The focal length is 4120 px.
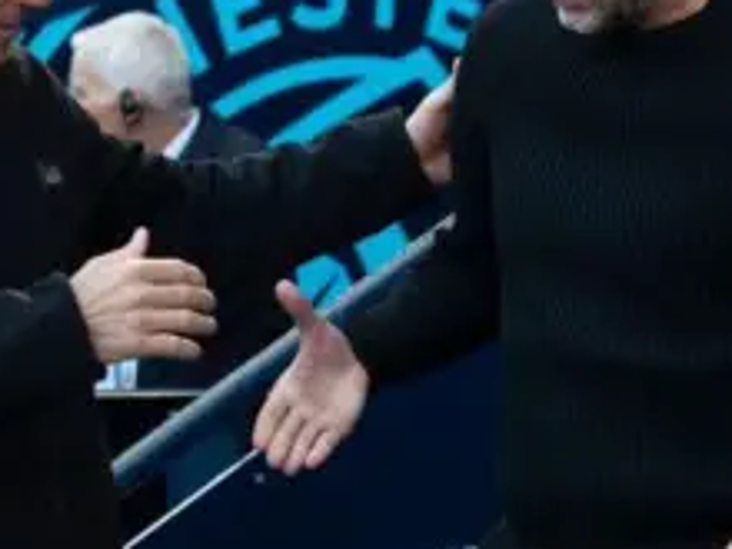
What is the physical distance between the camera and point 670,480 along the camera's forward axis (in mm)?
4587

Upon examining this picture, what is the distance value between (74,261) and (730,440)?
90cm

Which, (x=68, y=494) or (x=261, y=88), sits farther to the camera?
(x=261, y=88)

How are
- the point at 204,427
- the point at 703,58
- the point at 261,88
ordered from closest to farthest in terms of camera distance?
the point at 703,58 < the point at 204,427 < the point at 261,88

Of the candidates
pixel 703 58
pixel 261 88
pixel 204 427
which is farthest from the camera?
pixel 261 88

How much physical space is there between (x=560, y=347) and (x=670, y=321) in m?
0.15

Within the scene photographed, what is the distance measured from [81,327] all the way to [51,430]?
30 cm

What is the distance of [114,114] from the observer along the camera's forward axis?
25.2 ft

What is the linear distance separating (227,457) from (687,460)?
266 cm

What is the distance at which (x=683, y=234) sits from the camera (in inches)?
179

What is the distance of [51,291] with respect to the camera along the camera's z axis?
4550 millimetres

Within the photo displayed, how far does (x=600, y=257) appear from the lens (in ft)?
15.1

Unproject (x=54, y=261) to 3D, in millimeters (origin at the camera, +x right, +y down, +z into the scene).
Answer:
(-368, -16, 4862)

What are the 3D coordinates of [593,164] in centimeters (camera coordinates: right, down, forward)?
(26, -12, 462)

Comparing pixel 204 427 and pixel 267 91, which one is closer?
pixel 204 427

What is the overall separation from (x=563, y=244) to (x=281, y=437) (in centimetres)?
42

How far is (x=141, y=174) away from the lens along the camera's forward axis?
16.8ft

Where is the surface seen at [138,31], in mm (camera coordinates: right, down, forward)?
(-429, -457, 7745)

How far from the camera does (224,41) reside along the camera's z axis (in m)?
9.54

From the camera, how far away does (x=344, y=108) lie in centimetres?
954

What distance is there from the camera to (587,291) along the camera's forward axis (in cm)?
464

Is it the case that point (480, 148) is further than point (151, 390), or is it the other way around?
point (151, 390)

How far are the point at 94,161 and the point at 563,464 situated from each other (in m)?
0.75
